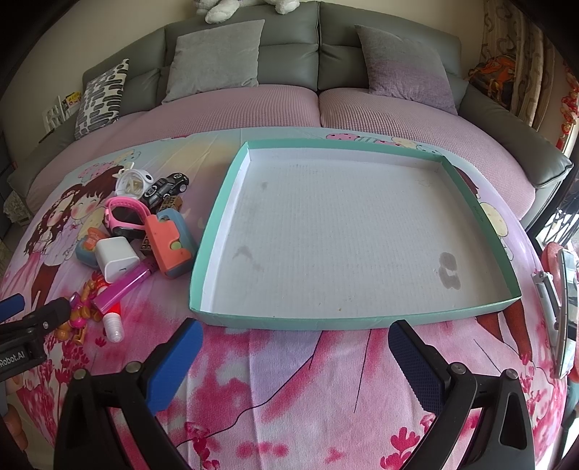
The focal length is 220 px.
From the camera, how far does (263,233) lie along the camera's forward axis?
208 mm

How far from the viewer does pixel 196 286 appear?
15.0 cm

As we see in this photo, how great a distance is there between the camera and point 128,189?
24.2 cm

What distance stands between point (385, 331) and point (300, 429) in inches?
3.73

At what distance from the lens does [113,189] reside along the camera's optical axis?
272 millimetres

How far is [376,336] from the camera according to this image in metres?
0.151

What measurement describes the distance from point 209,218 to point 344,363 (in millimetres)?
159

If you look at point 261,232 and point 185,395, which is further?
point 261,232

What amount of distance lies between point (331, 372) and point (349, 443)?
0.055 m

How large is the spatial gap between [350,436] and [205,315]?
0.127 m

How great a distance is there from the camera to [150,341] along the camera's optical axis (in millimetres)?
145

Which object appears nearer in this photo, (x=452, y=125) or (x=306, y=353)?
(x=306, y=353)

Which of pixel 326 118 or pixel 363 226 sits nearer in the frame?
pixel 363 226

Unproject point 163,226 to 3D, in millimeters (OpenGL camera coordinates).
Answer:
(-125, 27, -187)

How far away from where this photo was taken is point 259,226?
213 mm

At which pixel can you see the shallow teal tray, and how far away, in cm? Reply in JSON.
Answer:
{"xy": [224, 203], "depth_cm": 21.0}

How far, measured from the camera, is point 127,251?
178 mm

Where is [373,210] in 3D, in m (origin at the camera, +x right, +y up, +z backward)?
(0.085, 0.048, -0.223)
